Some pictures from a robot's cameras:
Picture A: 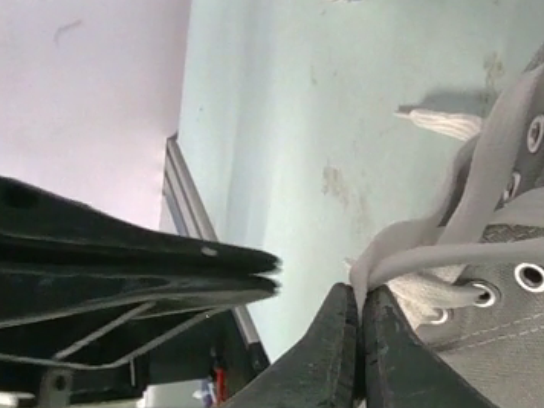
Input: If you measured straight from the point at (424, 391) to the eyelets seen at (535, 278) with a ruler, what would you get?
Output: 76 mm
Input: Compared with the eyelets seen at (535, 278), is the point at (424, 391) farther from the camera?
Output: no
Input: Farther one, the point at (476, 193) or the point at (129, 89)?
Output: the point at (129, 89)
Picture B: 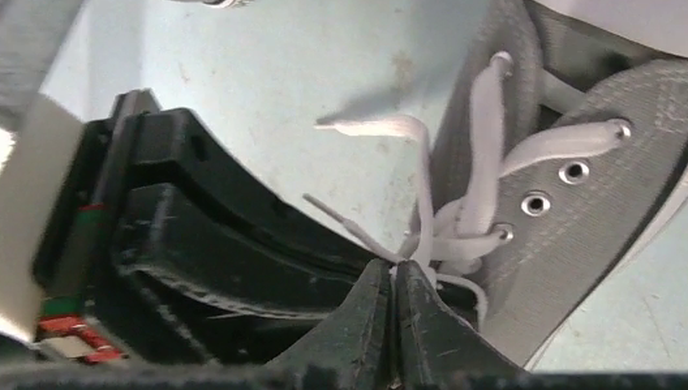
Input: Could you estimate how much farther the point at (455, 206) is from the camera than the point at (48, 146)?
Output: 49 mm
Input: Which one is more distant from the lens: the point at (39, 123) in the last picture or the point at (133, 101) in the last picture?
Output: the point at (133, 101) in the last picture
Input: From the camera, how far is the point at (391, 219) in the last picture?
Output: 281 mm
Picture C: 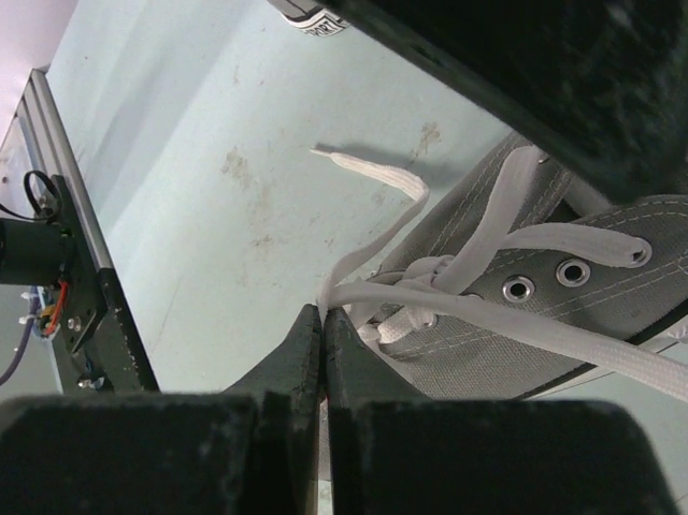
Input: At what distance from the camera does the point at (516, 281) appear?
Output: 149 mm
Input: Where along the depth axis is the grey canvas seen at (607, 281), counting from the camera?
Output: 142 mm
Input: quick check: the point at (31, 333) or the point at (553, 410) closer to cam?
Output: the point at (553, 410)
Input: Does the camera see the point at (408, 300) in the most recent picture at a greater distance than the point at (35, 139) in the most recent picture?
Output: no
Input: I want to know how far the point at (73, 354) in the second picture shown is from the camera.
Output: 126 mm
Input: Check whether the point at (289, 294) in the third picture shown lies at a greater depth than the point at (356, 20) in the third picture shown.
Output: yes
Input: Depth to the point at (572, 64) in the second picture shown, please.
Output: 166 mm
